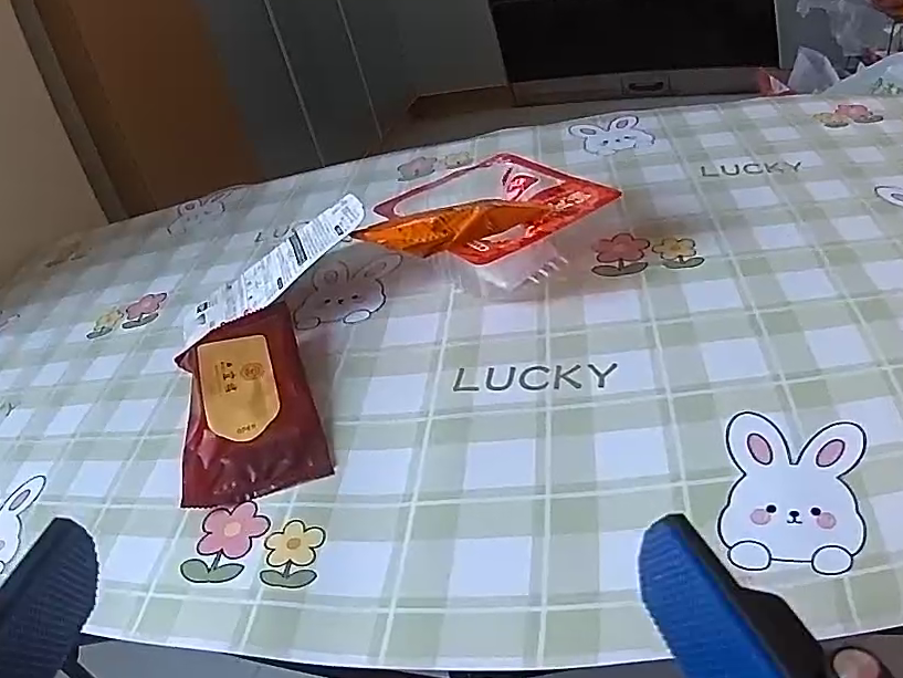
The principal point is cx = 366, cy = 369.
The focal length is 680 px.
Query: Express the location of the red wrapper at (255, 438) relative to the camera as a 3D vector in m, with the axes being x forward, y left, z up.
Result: (0.385, 0.066, -0.059)
